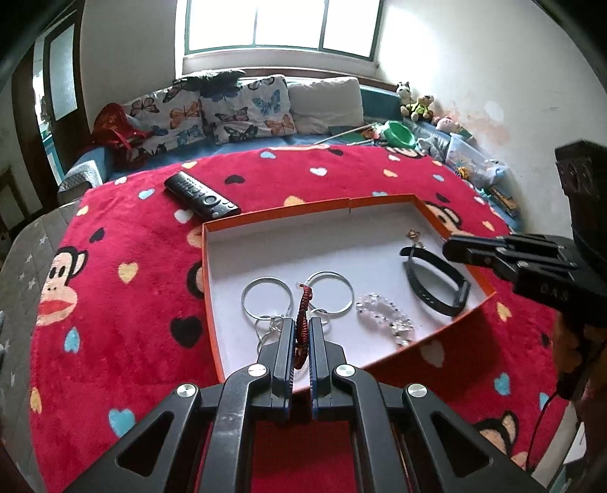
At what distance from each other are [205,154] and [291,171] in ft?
3.289

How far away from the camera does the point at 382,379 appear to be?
17.5 centimetres

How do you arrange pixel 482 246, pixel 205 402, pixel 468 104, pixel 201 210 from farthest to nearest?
pixel 468 104 > pixel 201 210 > pixel 482 246 > pixel 205 402

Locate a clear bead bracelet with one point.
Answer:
(382, 314)

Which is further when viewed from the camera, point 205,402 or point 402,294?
point 402,294

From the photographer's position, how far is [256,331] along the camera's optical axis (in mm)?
198

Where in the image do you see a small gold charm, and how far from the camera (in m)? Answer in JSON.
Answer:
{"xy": [411, 235], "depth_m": 0.293}

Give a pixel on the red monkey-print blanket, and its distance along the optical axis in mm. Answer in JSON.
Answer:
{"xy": [126, 235], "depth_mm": 251}

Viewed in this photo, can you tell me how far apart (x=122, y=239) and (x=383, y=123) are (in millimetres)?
2030

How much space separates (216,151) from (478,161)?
1690 mm

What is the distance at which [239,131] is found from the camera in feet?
4.036

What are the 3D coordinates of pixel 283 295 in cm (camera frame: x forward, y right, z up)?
(22.3, -1.9, -3.1)

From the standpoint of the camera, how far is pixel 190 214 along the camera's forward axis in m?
0.284

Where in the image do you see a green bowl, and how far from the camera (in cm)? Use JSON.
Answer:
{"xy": [398, 132], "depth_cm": 136.0}

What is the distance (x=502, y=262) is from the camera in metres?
0.112

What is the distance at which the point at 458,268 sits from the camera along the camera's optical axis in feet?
0.855

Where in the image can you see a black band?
[436,281]

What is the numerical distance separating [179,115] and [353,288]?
155.6 centimetres

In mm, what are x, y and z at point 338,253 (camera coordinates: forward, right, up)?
(263, 39, 12)

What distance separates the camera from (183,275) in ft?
0.749

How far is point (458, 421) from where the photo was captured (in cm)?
4.8

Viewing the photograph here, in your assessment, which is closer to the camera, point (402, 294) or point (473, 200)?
point (402, 294)

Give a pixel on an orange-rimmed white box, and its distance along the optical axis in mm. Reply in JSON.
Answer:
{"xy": [379, 203], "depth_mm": 303}
